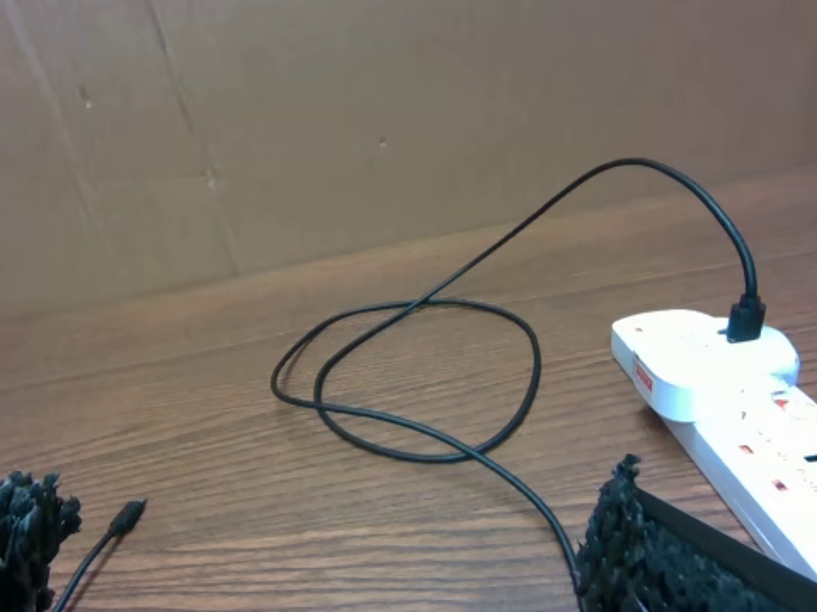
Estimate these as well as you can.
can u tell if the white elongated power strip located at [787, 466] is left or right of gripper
Right, that's it.
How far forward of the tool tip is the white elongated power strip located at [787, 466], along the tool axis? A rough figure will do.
About 13cm along the axis.
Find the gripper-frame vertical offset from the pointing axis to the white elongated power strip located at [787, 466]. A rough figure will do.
The gripper should go 10cm down.
